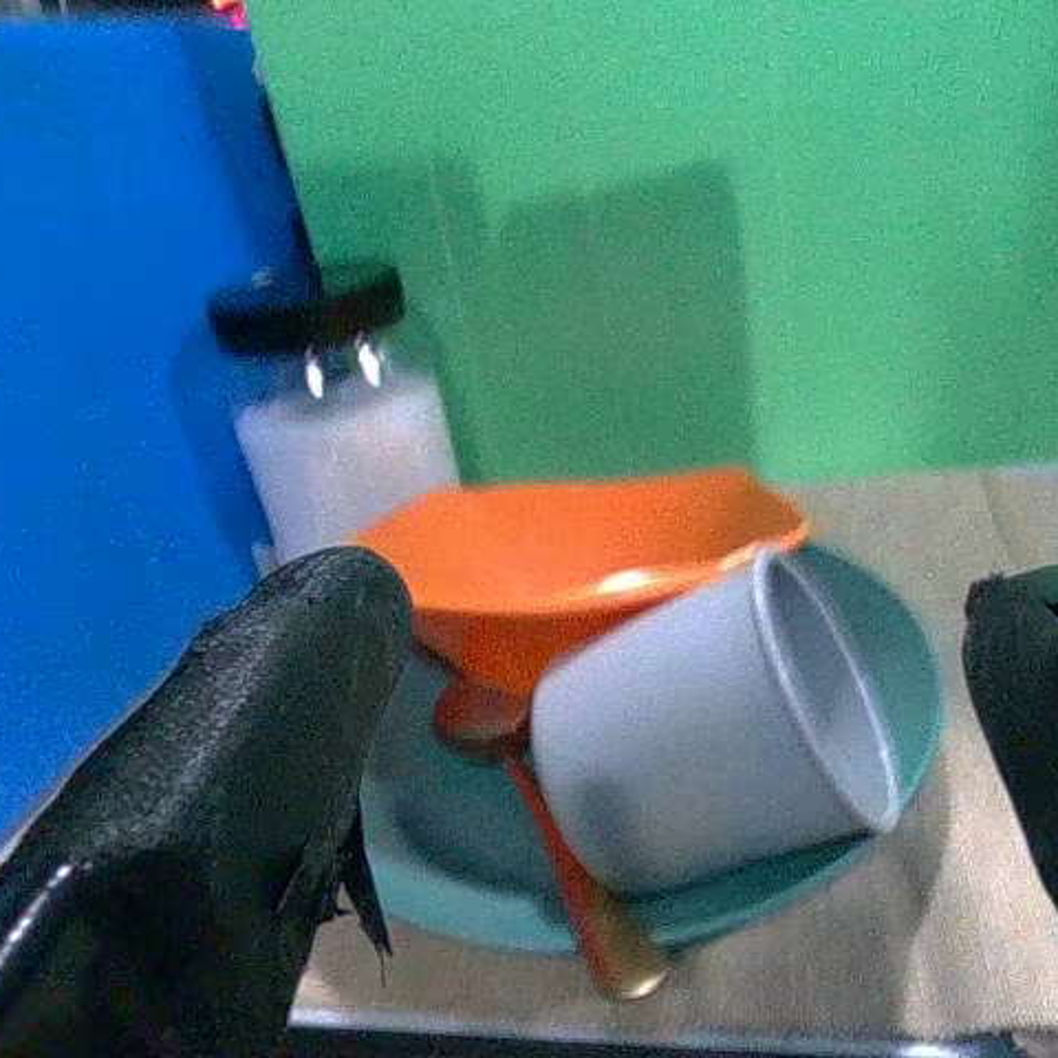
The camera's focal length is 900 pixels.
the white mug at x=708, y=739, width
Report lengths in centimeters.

Roughly 7.0 centimeters

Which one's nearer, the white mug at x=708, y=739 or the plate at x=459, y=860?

The white mug

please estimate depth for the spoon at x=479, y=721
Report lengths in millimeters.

Roughly 314 millimeters

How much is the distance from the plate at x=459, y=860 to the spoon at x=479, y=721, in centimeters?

Roughly 5.3 centimeters

